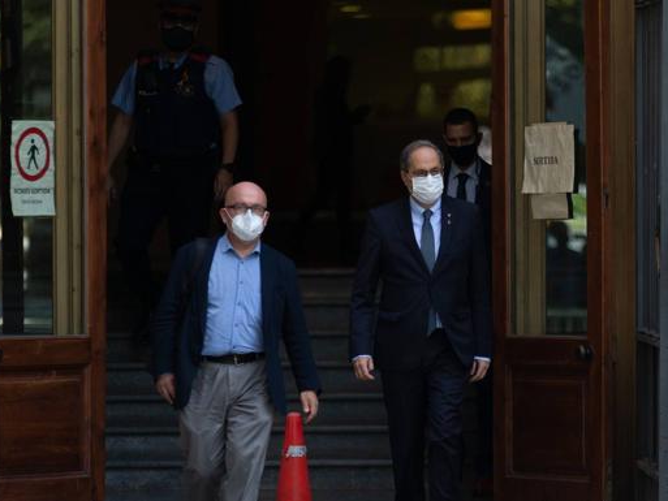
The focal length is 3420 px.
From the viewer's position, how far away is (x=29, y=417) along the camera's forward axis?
17.5m

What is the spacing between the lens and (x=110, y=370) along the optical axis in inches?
859

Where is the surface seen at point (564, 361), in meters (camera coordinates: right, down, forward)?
(1.19, 0.57, 17.74)

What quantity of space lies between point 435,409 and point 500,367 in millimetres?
1381

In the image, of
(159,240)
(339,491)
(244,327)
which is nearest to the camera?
(244,327)

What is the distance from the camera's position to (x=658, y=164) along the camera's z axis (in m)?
17.4

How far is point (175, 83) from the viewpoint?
2097 centimetres

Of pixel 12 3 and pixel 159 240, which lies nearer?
pixel 12 3

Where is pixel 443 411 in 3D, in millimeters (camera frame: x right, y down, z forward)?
(531, 784, 16633)

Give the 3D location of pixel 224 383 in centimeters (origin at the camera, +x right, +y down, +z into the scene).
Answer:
(-51, 61, 1583)

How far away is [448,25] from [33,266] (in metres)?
15.6

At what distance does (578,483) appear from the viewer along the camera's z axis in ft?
57.8

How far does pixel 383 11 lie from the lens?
33146 mm

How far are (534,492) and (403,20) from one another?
15.8 meters

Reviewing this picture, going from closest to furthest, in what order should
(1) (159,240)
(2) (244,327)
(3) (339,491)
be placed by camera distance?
(2) (244,327), (3) (339,491), (1) (159,240)

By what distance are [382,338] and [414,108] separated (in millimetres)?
16210

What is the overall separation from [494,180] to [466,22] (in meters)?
15.2

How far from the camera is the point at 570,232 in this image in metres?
18.1

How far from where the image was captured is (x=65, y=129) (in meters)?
17.8

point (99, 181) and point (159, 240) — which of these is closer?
point (99, 181)

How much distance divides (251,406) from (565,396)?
2.41 metres

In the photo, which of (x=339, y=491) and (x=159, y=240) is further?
(x=159, y=240)

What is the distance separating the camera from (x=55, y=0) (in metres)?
17.8
